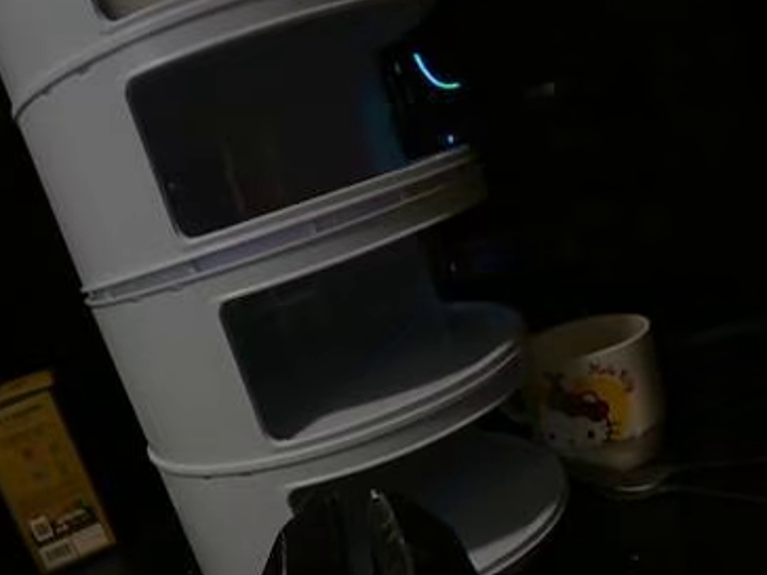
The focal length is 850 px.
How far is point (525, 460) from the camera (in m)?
0.540
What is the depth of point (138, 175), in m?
0.406
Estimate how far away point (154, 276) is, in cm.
42.0
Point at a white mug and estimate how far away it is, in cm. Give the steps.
Pixel: (593, 390)
Endpoints: (595, 316), (595, 464)
Apparent size = 464 − 316 = 148 px
Real size ≈ 9.8 cm
Depth = focal length × real size / apparent size = 850 × 9.8 / 148 = 56.3 cm
